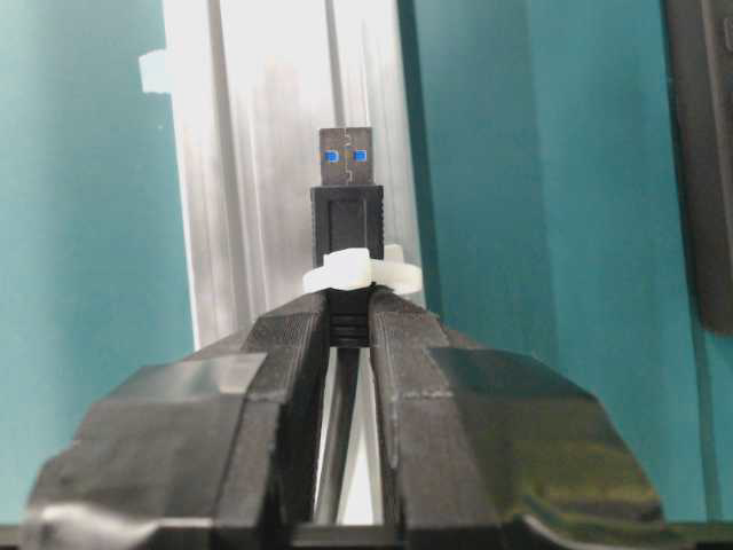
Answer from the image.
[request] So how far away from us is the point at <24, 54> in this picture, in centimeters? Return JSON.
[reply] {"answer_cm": 21.1}
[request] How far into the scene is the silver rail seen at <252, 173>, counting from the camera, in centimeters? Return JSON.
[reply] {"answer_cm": 19.5}
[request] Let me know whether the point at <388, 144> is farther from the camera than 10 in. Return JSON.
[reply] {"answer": false}
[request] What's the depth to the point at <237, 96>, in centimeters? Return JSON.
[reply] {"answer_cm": 19.6}
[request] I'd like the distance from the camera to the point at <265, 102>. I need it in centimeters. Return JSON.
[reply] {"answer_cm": 19.7}
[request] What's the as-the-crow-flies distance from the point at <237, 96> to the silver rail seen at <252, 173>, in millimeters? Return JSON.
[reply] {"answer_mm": 21}
